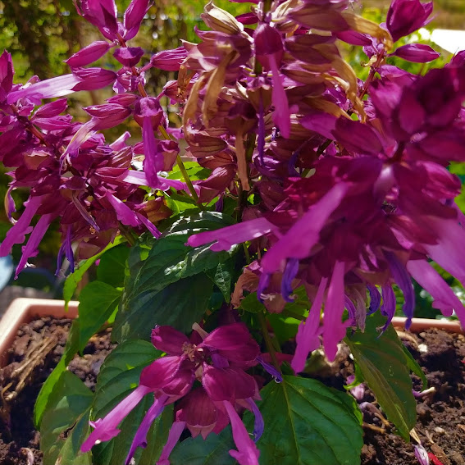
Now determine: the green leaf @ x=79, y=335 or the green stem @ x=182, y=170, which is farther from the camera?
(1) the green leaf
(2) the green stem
(1) the green leaf
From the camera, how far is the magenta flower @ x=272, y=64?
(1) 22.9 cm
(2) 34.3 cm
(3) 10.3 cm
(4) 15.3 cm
(2) 34.3 cm
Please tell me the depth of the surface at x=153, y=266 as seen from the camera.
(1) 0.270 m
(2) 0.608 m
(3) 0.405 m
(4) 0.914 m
(3) 0.405 m
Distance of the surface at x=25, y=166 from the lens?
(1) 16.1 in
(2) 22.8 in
(1) 16.1 in
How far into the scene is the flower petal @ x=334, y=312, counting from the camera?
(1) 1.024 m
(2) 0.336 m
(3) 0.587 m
(2) 0.336 m
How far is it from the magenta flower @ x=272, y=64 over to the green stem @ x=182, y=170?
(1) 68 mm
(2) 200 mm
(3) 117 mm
(3) 117 mm
